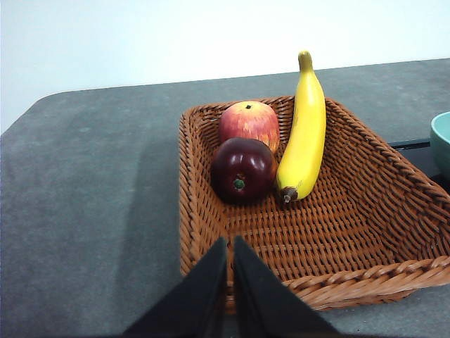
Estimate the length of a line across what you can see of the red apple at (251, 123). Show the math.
Real size ≈ 6.6 cm
Opposite edges: (221, 117), (278, 129)
Size in pixels = sqrt((278 - 221)^2 + (129 - 117)^2) = 58 px
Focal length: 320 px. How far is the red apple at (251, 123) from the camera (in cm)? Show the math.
Depth = focal length * real size / size in pixels = 320 * 6.6 / 58 = 36.4 cm
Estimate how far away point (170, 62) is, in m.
0.673
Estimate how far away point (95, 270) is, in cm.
26.9
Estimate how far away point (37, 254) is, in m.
0.286
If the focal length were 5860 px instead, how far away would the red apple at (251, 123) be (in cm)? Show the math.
Depth = focal length * real size / size in pixels = 5860 * 6.6 / 58 = 666.8 cm
